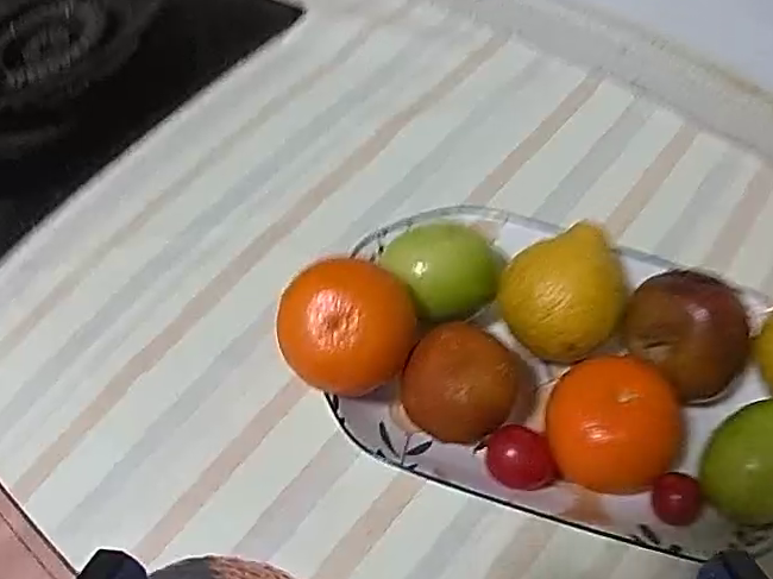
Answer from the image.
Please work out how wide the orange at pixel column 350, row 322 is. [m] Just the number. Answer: 0.061
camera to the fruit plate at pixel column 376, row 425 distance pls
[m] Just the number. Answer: 0.349
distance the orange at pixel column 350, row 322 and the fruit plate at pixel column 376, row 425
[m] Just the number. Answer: 0.060
